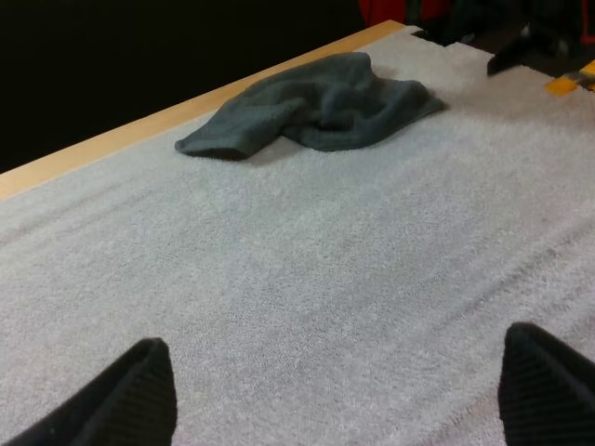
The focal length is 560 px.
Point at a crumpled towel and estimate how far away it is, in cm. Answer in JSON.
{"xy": [311, 111], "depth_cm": 67.5}
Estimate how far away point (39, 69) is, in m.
0.801
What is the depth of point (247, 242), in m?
0.542
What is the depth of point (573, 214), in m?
0.536
